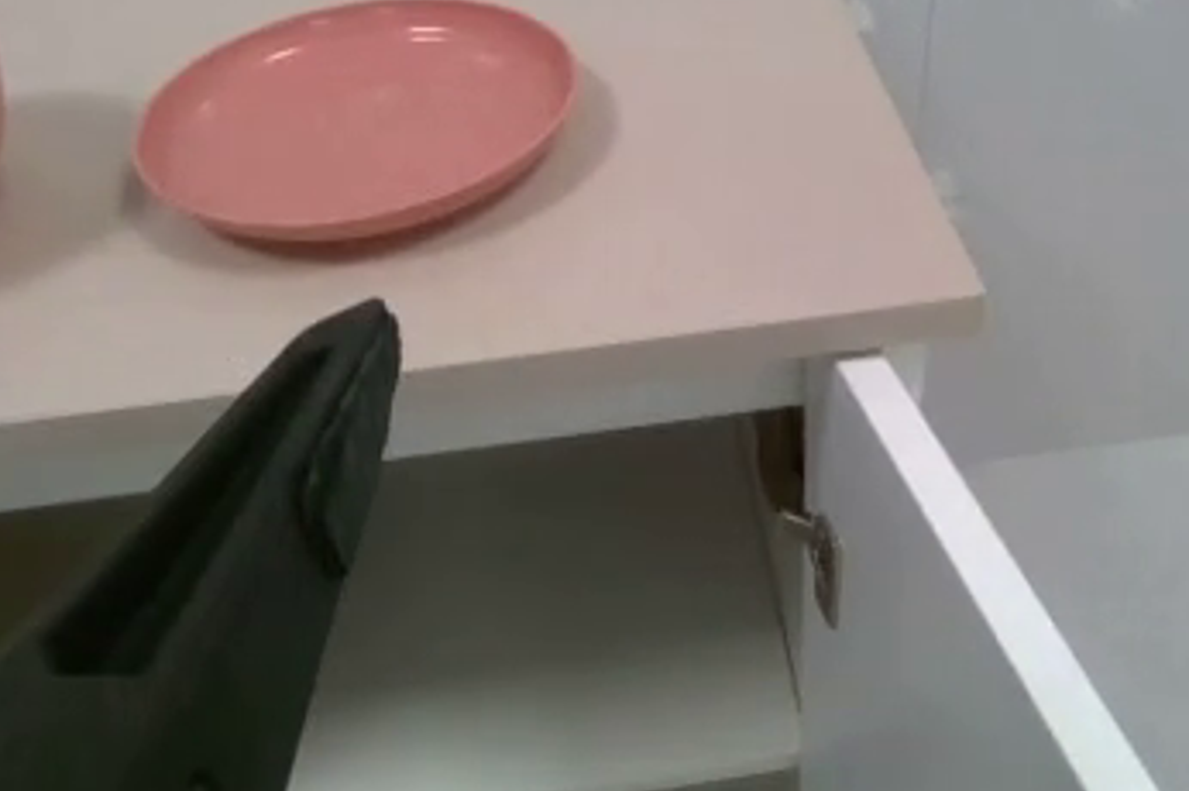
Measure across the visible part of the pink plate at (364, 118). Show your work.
True span ≈ 16.4 cm
Edge pixels: (140, 169), (576, 72)
Span in pixels = √((576 − 140)² + (169 − 72)²) = 447 px
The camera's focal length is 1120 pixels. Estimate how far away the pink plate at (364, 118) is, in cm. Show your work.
Depth = focal length × true span / span in pixels = 1120 × 16.4 / 447 = 41.1 cm
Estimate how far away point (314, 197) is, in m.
0.418
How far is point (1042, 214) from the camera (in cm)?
111.8
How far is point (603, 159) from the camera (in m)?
0.426
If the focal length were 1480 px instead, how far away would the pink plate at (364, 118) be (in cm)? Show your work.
Depth = focal length × true span / span in pixels = 1480 × 16.4 / 447 = 54.3 cm
